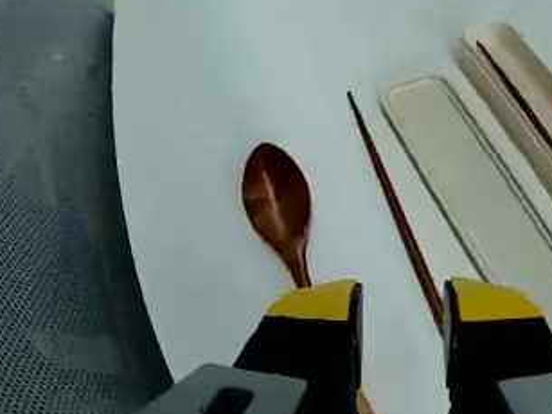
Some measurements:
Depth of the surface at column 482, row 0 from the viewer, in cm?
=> The camera is 28.4 cm from the surface at column 482, row 0.
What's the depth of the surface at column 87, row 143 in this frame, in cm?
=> I'd say 33.1 cm.
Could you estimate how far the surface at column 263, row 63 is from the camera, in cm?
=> Depth: 28.6 cm.
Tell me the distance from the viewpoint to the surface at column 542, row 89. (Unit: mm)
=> Roughly 225 mm.
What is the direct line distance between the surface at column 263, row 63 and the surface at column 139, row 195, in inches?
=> Somewhere around 5.5 in.
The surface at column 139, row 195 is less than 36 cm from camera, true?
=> Yes.
